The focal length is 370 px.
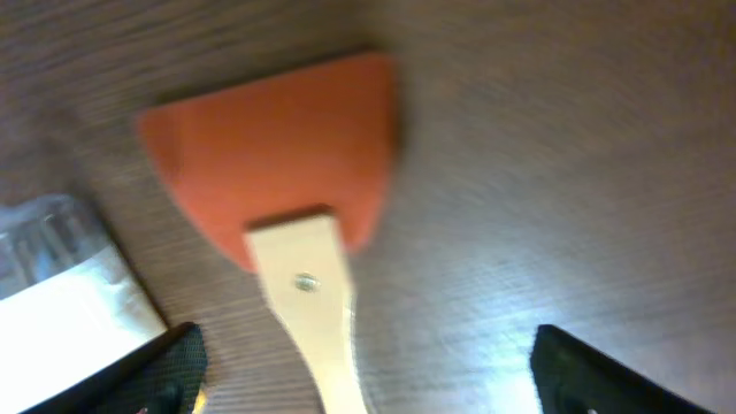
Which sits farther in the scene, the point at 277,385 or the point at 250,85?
the point at 277,385

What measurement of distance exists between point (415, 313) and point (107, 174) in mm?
144

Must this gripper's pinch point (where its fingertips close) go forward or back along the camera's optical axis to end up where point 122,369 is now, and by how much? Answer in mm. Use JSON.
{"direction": "back", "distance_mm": 27}

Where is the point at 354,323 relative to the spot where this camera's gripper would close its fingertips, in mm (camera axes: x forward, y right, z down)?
(72, -4, 18)

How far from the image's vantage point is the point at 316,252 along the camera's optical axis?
0.468ft

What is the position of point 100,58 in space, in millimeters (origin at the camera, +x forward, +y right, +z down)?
(143, -103, -57)

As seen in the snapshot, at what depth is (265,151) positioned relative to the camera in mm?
140

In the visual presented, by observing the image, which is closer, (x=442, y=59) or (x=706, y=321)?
(x=442, y=59)

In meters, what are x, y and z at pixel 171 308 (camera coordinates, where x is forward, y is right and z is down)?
(0.168, -0.087, 0.047)

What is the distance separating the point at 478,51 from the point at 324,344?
0.422 feet

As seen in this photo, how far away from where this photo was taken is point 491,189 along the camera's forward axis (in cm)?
15.1

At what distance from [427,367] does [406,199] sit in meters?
0.080

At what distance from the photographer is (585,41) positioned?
0.450ft

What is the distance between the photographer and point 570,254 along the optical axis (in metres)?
0.157

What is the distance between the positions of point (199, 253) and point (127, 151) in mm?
51

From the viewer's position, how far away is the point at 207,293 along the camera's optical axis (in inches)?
6.53

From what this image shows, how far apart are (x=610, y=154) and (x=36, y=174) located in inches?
9.27

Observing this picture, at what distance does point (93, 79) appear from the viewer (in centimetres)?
14.5

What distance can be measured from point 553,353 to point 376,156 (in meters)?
0.087

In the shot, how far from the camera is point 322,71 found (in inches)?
5.40

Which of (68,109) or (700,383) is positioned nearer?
(68,109)

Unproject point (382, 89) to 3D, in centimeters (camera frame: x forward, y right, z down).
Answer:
(13.7, 0.6, -4.3)

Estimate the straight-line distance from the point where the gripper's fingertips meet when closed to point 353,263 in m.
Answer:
0.067

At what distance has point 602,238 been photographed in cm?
15.4

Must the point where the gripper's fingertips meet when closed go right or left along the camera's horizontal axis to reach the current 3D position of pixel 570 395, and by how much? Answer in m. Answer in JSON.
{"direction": "right", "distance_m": 0.044}
